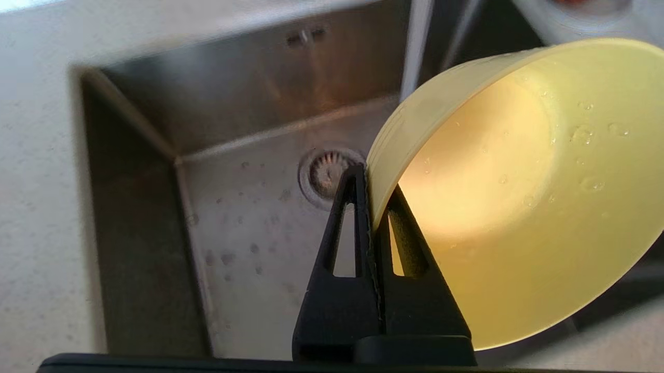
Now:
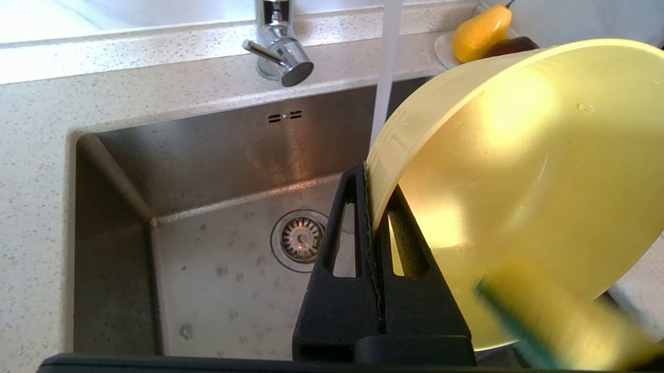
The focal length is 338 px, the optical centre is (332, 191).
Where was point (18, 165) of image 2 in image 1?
[23, 106]
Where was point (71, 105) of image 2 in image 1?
[68, 36]
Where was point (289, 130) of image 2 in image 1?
[312, 54]
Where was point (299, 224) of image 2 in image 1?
[328, 159]
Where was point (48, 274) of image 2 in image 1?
[66, 220]
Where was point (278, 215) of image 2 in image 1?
[305, 150]
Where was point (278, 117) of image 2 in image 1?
[298, 39]
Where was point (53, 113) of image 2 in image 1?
[51, 46]
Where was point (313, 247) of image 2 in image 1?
hidden
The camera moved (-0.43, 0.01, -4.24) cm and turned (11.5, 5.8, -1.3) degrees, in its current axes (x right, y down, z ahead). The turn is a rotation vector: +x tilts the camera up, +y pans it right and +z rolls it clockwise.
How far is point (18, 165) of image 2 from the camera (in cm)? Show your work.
Match in image 1: (23, 106)
Lens distortion: small
Without the rotation = (23, 106) rotated by (-11.5, -5.8, 1.3) degrees = (-32, 163)
Parallax in x = -32 − 18 = -50 px
Pixels from centre = -32 − 332 = -364 px
Depth = (focal length × move right − pixels from centre × move ahead) ÷ parallax = (338 × (-0.43) − (-364) × (-4.24)) ÷ (-50) = (-145.34 − 1543.36) ÷ (-50) = -1688.7 ÷ (-50) = 33.8 cm
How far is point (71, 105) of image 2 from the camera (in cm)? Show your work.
Match in image 1: (68, 36)
Lens distortion: small
Without the rotation = (68, 36) rotated by (-11.5, -5.8, 1.3) degrees = (34, 96)
Parallax in x = 34 − 71 = -37 px
Pixels from centre = 34 − 332 = -298 px
Depth = (focal length × move right − pixels from centre × move ahead) ÷ parallax = (338 × (-0.43) − (-298) × (-4.24)) ÷ (-37) = (-145.34 − 1263.52) ÷ (-37) = -1408.86 ÷ (-37) = 38.1 cm
